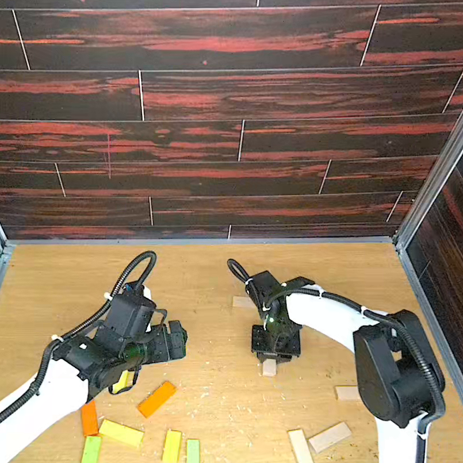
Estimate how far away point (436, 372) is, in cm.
55.6
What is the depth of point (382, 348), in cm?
54.5
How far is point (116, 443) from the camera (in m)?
0.868
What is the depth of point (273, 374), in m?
0.943
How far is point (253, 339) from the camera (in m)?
0.897
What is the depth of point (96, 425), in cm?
88.0
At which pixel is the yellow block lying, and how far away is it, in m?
(117, 431), 0.874 m
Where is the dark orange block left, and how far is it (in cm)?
(90, 416), 89.2 cm
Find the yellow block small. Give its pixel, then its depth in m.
(172, 445), 0.848 m
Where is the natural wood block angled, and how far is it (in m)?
(326, 436), 0.863 m
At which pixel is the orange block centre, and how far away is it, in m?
(156, 397), 0.926 m
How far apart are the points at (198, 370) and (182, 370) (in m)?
0.036
